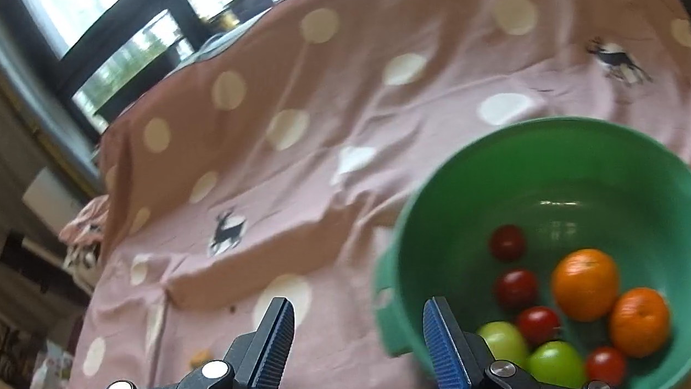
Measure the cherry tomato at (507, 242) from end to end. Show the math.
True size ≈ 2.7 cm
Edges: (507, 224), (507, 261)
Apparent size = 261 − 224 = 37 px
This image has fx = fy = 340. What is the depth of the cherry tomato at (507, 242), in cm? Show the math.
Distance = focal length × true size ÷ apparent size = 340 × 2.7 ÷ 37 = 24.8 cm
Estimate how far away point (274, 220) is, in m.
0.411
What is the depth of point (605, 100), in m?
0.307
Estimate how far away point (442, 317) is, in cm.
10.1
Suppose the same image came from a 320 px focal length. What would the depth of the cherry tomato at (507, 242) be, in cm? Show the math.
Distance = focal length × true size ÷ apparent size = 320 × 2.7 ÷ 37 = 23.4 cm
